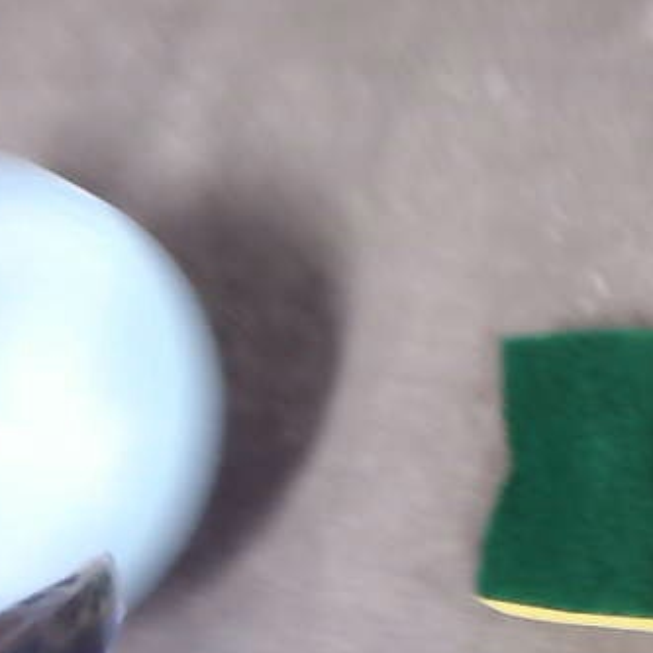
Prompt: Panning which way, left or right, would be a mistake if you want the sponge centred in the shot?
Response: Left

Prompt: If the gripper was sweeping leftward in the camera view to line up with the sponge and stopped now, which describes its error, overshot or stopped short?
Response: Overshot

